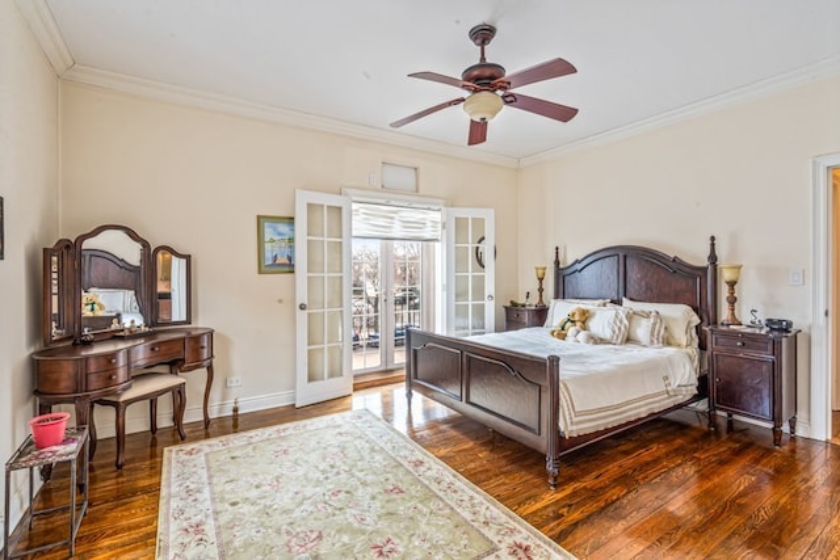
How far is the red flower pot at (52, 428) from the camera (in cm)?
202.7
